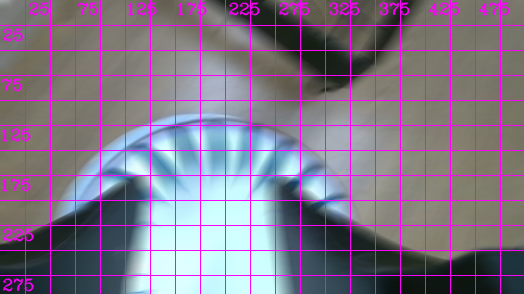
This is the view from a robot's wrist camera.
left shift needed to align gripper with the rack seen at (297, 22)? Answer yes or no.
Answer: no
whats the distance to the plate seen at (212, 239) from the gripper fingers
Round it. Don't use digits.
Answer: thirteen centimetres
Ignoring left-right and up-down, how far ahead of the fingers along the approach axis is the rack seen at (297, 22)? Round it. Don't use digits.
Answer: sixteen centimetres
